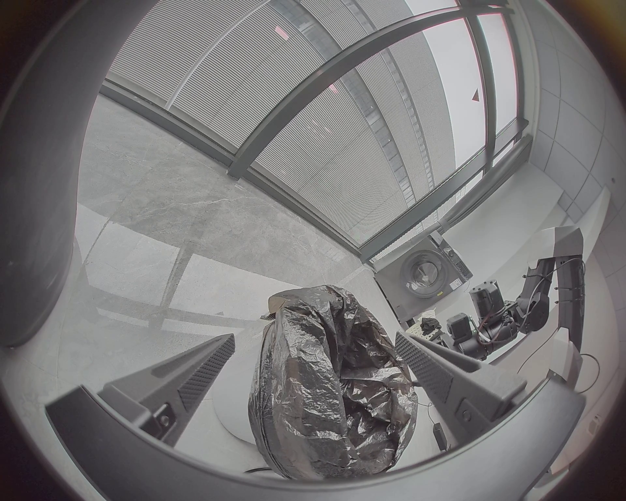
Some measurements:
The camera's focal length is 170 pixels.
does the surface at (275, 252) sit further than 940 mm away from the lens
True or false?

False

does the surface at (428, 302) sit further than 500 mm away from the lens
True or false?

True

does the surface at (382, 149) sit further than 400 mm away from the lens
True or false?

True

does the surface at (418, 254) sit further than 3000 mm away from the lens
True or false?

False

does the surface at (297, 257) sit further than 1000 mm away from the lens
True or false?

False

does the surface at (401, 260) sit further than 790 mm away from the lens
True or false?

True

